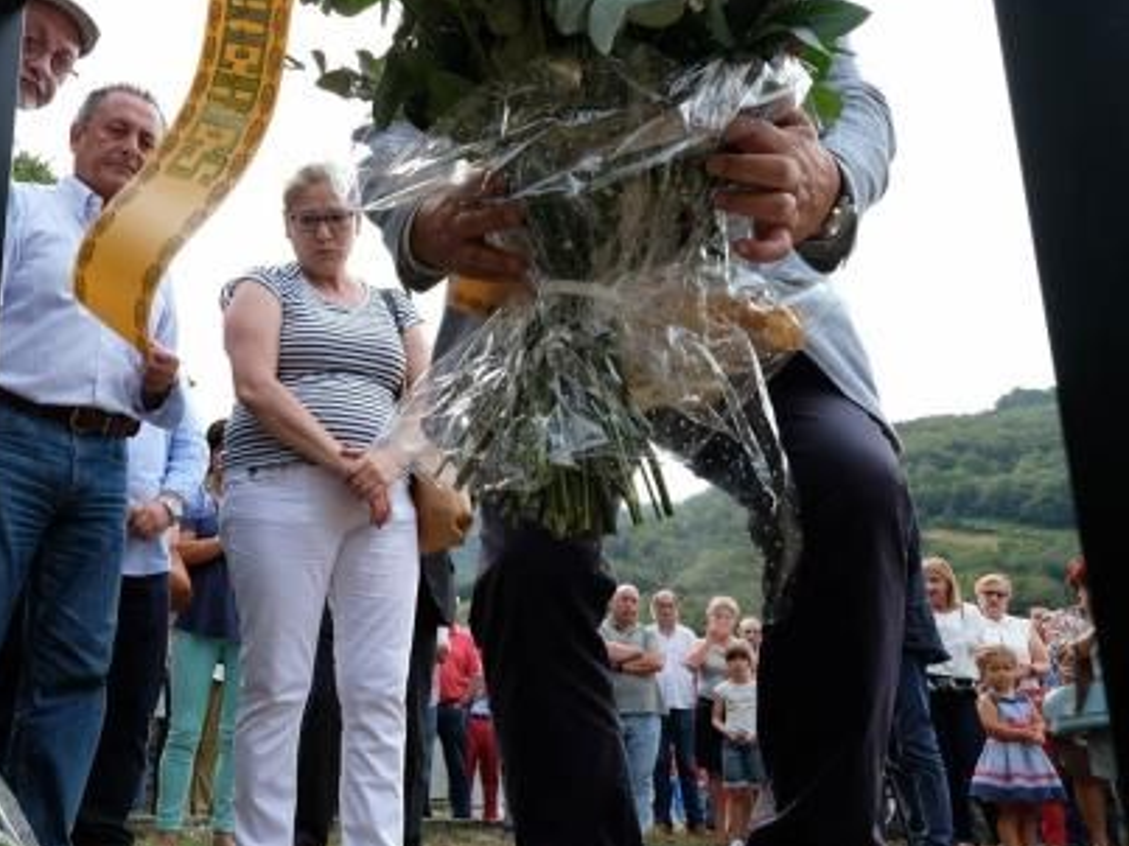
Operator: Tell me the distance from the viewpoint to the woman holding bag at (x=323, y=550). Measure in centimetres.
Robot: Roughly 329.2 cm.
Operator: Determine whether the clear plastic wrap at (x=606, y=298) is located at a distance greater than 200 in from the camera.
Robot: nope
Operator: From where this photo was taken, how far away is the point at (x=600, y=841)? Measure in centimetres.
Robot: Its depth is about 197.8 cm.
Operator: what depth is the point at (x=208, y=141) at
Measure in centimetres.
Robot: Depth: 185.0 cm.
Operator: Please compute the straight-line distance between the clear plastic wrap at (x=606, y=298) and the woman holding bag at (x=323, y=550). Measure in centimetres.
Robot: ~147.8 cm
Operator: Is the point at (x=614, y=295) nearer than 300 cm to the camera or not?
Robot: yep
